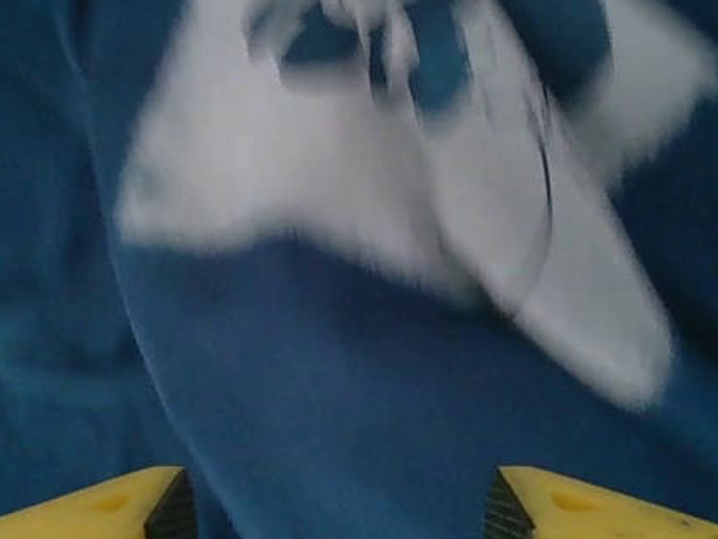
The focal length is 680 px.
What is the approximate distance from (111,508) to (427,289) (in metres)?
0.117

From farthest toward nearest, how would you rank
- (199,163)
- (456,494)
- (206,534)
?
1. (206,534)
2. (199,163)
3. (456,494)

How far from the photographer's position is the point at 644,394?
172mm

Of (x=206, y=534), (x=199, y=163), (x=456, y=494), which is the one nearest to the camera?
(x=456, y=494)

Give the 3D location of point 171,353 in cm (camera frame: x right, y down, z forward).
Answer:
(-5.2, 2.3, 18.6)

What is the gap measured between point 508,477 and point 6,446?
0.717ft

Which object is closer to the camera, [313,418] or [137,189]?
[313,418]

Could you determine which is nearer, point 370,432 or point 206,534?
point 370,432

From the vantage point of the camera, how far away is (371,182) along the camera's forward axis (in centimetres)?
18.7

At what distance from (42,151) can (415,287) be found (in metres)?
0.142

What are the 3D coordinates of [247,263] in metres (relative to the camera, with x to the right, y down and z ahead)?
(-0.031, -0.002, 0.185)

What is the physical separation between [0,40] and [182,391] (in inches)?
5.97

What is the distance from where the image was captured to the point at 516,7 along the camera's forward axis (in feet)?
0.649

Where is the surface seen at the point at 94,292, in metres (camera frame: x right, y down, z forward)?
(-0.089, 0.008, 0.225)

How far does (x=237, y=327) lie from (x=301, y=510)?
49 mm

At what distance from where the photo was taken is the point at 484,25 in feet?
0.618

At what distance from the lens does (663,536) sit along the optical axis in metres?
0.072

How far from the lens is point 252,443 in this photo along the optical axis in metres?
0.176

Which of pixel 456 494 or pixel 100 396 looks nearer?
pixel 456 494

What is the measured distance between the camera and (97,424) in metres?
0.236

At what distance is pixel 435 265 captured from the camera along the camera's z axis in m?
0.184

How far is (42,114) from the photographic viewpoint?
233 millimetres

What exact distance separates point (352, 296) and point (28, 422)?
140mm
